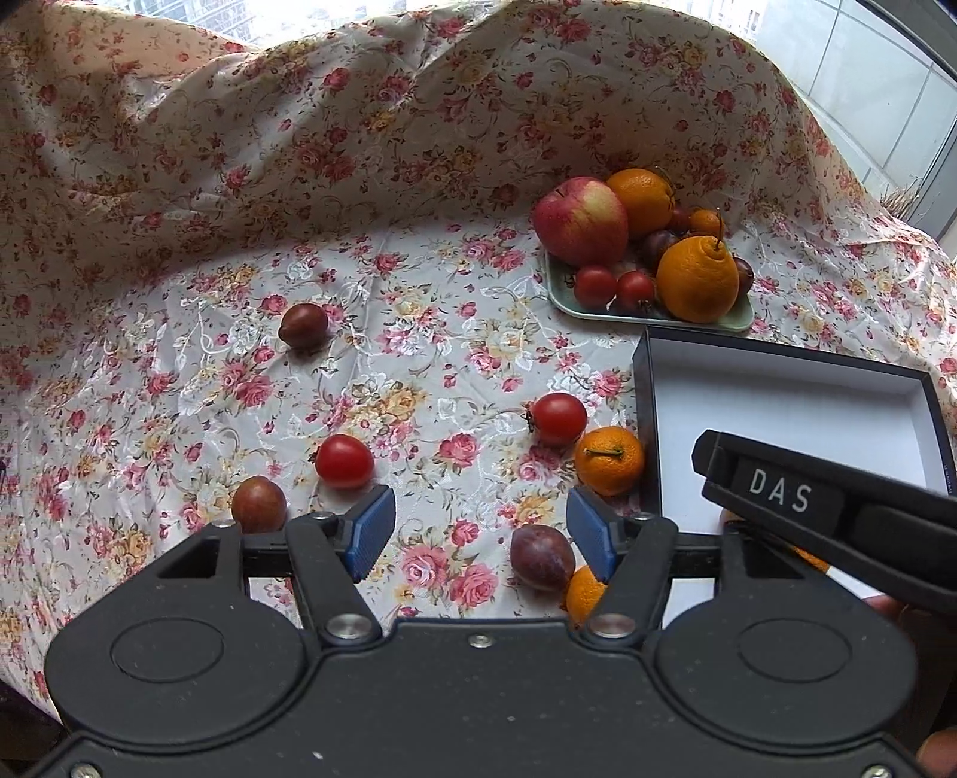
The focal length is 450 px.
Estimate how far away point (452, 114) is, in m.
0.333
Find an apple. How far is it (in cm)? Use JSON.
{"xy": [580, 221], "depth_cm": 31.4}
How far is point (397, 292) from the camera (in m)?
0.359
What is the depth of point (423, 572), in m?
0.249
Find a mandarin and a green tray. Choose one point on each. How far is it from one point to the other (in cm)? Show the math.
Mandarin: at (609, 460), depth ≈ 25.2 cm
Green tray: at (738, 314), depth ≈ 34.5 cm
Difference across the image ≈ 18.6 cm
Depth difference = 34.5 - 25.2 = 9.3 cm
Total distance = sqrt(difference across the image^2 + depth difference^2) = sqrt(18.6^2 + 9.3^2) = 20.8 cm
